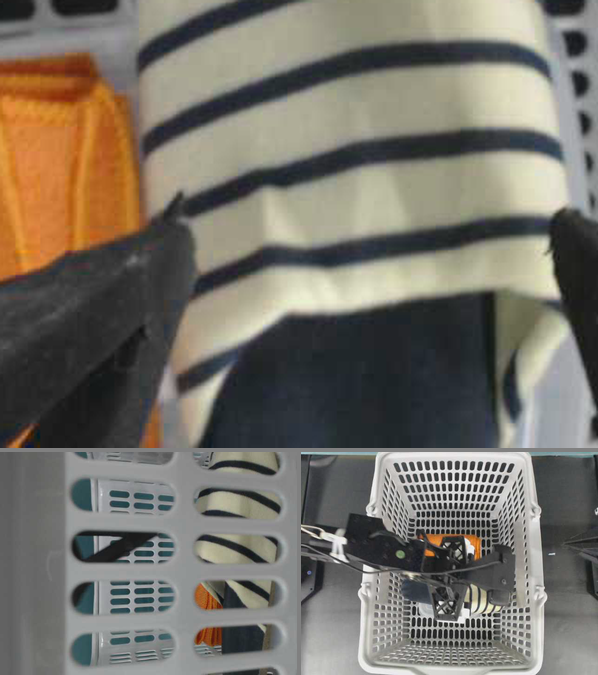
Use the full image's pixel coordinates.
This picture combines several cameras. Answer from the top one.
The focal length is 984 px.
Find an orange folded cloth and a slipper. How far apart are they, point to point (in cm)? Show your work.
Orange folded cloth: pixel (10, 186), depth ≈ 24.3 cm
Slipper: pixel (351, 93), depth ≈ 19.6 cm
Gap in the image plane ≈ 8.8 cm
Depth gap = 24.3 - 19.6 = 4.7 cm
Straight-line distance = √(gap in the image plane² + depth gap²) = √(8.8² + 4.7²) = 10.0 cm
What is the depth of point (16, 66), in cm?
25.0
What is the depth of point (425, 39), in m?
0.20
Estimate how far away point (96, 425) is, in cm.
12.9
